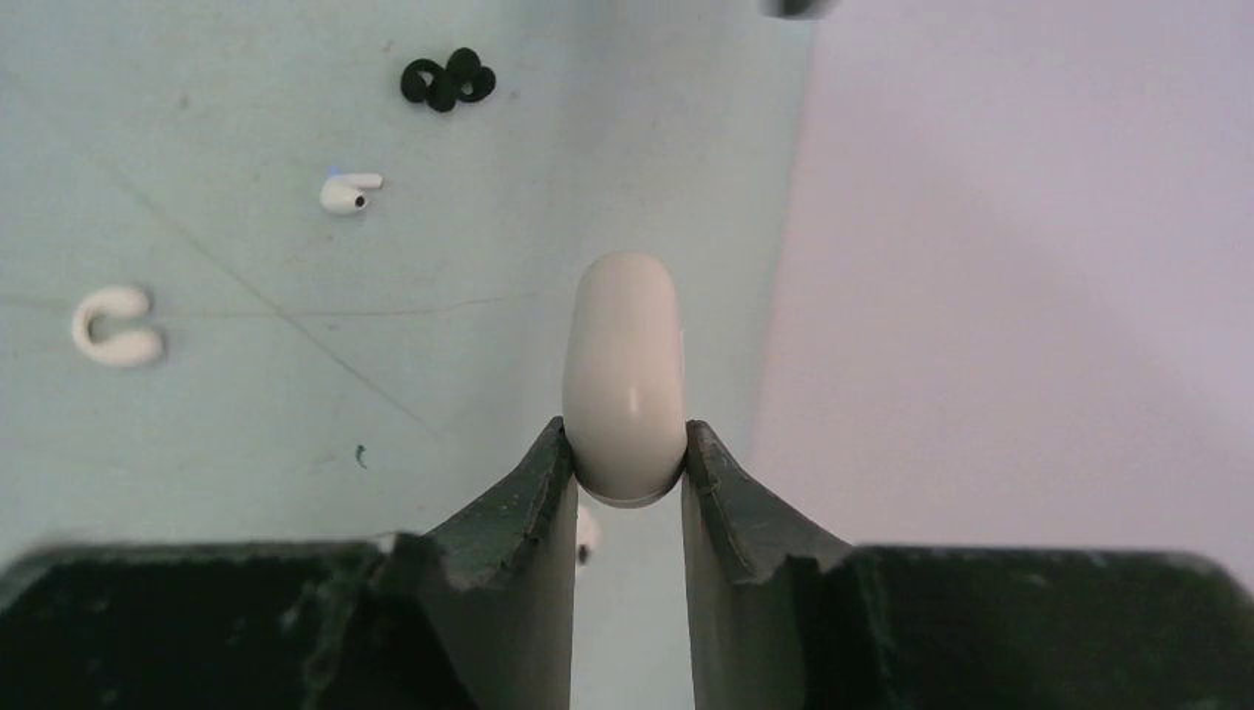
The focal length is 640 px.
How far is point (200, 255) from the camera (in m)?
0.235
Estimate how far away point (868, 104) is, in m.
0.608
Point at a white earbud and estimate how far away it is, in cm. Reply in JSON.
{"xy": [132, 348], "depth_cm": 22.1}
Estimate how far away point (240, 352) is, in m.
0.252
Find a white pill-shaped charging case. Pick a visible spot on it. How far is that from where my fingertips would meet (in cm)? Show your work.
Where the fingertips would meet: at (629, 432), depth ≈ 14.9 cm
White pill-shaped charging case: at (624, 346), depth ≈ 12.3 cm
Forward = object depth - fingertip depth = 12.3 - 14.9 = -2.6 cm
Right of the fingertips ≈ -0.1 cm
Down from the fingertips ≈ -2.0 cm
Total distance = √(forward² + right² + down²) = √((-2.6)² + (-0.1)² + (-2.0)²) = 3.3 cm
